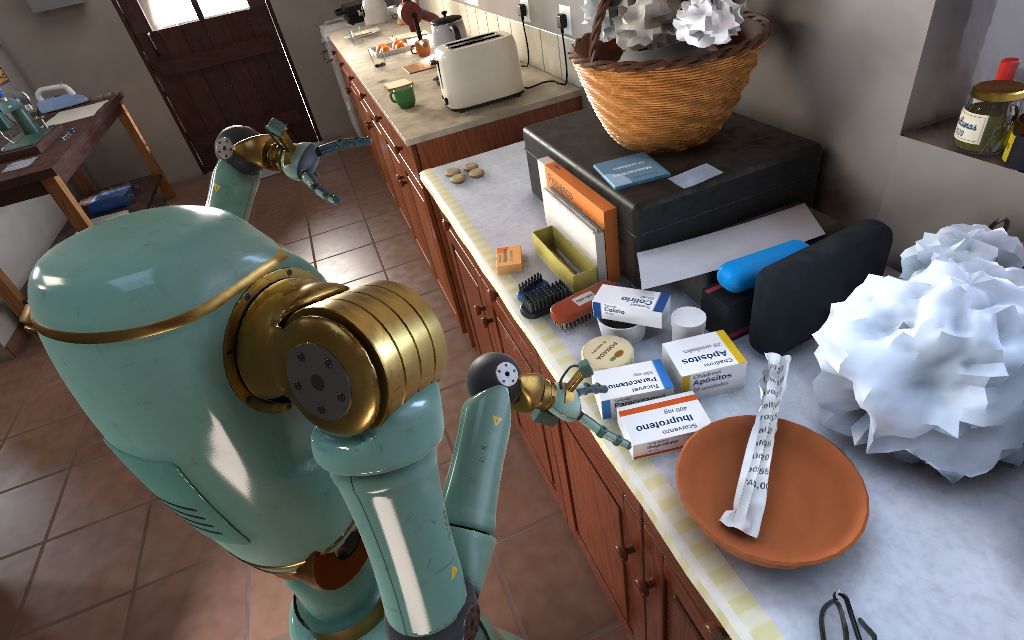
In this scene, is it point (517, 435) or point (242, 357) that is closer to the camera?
point (242, 357)

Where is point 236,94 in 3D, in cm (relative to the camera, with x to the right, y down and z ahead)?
(-216.5, -177.2, 438.4)

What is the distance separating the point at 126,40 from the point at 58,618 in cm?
396.6

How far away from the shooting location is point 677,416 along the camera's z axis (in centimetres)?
75.0

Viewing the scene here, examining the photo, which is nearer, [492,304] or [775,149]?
[775,149]

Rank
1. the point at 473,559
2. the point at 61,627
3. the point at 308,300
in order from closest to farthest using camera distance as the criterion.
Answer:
1. the point at 308,300
2. the point at 473,559
3. the point at 61,627

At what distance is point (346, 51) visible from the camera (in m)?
3.080

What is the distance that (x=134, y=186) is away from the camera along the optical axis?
4014mm

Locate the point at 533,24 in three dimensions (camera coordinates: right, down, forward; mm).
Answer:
(79, -1084, 2046)

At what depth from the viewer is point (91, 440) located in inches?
87.14

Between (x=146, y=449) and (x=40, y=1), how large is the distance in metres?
4.797

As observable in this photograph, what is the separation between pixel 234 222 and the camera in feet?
1.389

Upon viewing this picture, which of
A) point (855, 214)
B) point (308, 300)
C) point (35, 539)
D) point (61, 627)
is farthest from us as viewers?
point (35, 539)

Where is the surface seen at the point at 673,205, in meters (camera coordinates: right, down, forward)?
(0.275, -0.195, 0.951)

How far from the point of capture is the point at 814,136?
103.1 centimetres

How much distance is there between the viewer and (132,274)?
14.35 inches

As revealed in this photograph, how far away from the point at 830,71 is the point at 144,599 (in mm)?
2140

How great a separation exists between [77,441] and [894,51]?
2.832m

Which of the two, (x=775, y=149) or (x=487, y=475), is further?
(x=775, y=149)

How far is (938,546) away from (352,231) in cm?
314.9

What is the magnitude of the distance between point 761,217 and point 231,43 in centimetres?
451.0

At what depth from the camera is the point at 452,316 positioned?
2472 mm

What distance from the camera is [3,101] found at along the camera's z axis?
2828 millimetres
